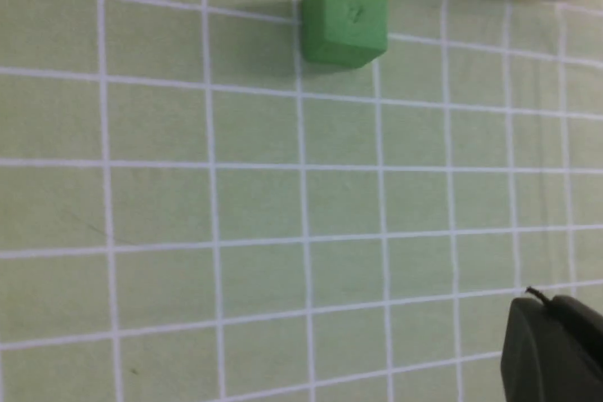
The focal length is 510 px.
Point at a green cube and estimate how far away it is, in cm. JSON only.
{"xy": [344, 31], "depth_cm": 25.7}
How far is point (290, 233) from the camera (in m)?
0.283
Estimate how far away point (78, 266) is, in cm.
24.0
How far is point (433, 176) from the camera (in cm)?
32.4
